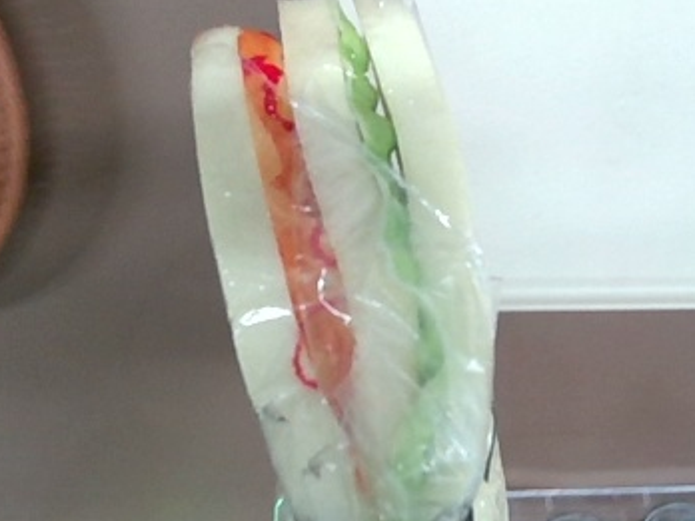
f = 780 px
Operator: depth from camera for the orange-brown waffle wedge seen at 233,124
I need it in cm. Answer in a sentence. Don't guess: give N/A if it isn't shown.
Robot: N/A
